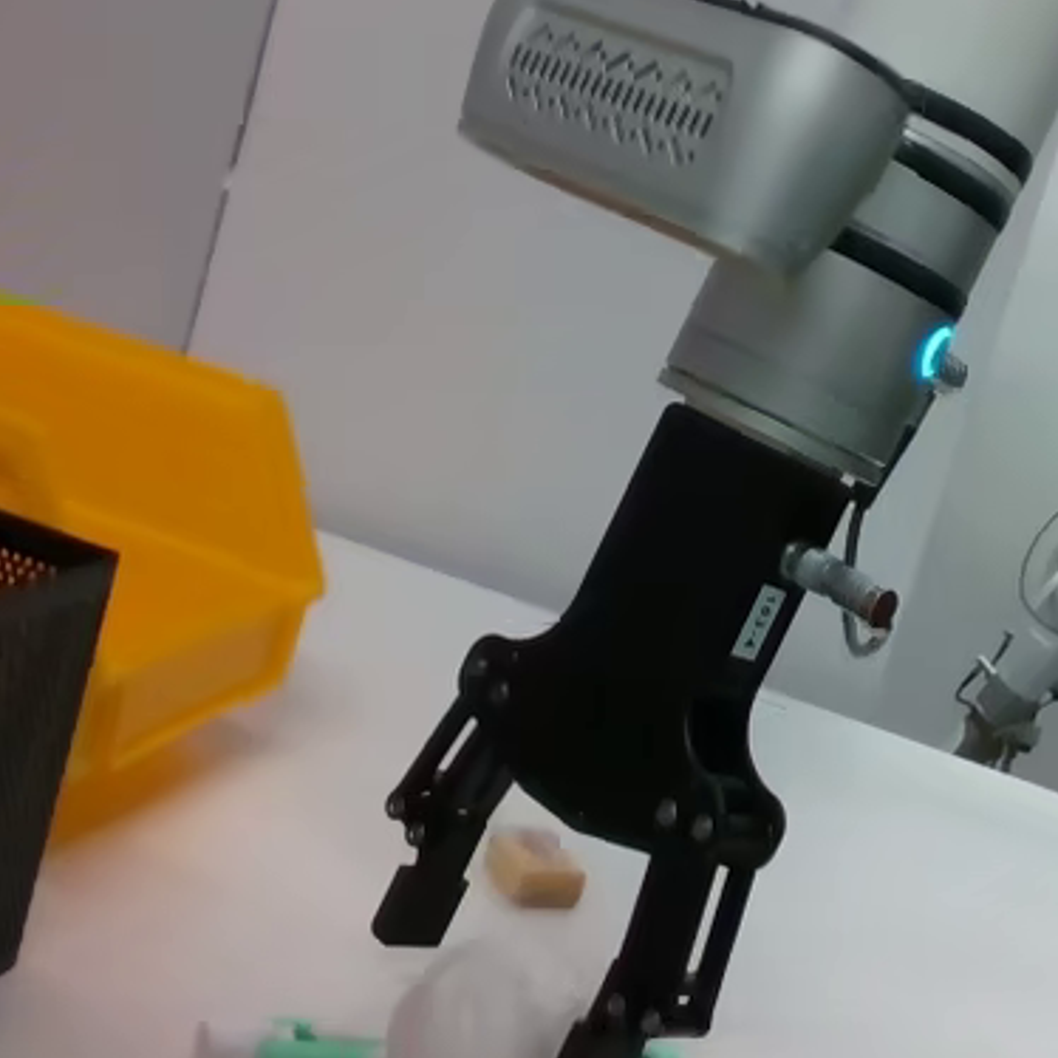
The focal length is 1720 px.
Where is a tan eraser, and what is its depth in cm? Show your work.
Pixel: (533, 867)
Edge pixels: (485, 868), (578, 868)
Apparent size = 578 − 485 = 93 px
Real size ≈ 3.0 cm
Distance from the camera = focal length × real size / apparent size = 1720 × 3.0 / 93 = 55.5 cm
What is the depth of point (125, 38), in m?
0.766
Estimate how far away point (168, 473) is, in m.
0.589
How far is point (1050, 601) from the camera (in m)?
2.059
